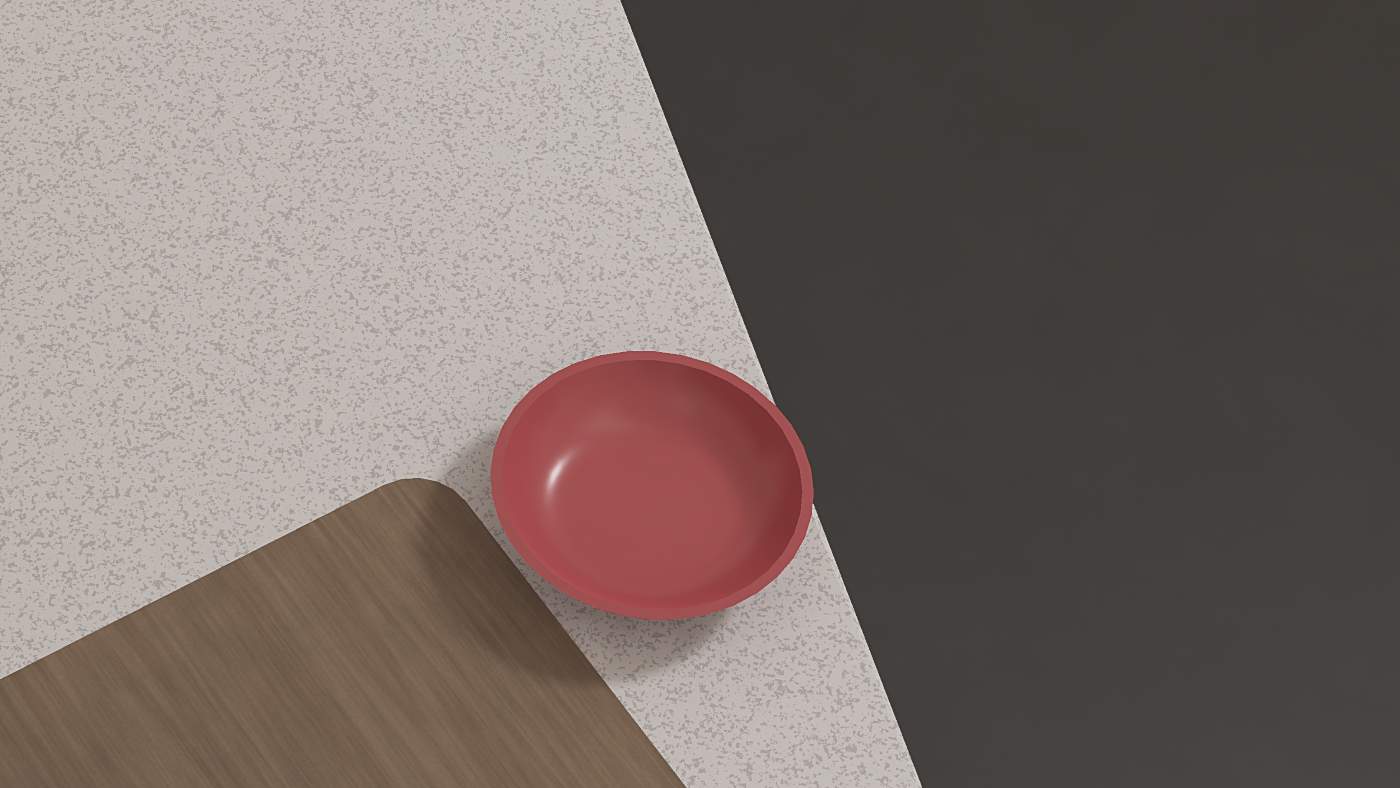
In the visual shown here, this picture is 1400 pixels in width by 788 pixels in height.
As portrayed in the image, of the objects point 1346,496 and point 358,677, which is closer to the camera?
point 358,677

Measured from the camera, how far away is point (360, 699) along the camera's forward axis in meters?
0.91

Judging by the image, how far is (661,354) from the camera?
3.161 ft

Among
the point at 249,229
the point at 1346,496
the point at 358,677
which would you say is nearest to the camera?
the point at 358,677

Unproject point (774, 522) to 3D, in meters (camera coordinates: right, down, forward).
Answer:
(0.020, 0.034, 0.946)

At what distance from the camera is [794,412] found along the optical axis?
5.883 ft

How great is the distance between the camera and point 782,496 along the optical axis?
948 millimetres

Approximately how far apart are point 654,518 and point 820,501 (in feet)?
2.68

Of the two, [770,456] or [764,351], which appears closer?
[770,456]

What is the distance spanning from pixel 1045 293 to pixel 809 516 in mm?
932

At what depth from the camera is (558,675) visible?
923mm

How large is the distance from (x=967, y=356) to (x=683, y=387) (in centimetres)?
87.3

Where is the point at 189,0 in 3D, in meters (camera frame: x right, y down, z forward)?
(-0.147, -0.113, 1.042)

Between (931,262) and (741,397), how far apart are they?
0.91m

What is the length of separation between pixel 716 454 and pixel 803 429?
0.83m

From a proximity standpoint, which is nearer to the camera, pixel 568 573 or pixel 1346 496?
pixel 568 573

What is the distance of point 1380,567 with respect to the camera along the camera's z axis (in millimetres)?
1777

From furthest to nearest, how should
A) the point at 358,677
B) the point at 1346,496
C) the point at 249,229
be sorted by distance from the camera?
the point at 1346,496 → the point at 249,229 → the point at 358,677

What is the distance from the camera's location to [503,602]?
93.4 cm

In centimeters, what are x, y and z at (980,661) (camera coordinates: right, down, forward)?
(13.4, 12.7, 172.0)

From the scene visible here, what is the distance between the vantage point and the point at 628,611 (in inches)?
36.03

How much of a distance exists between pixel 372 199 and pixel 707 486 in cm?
13.2

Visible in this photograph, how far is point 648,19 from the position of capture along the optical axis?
6.345ft
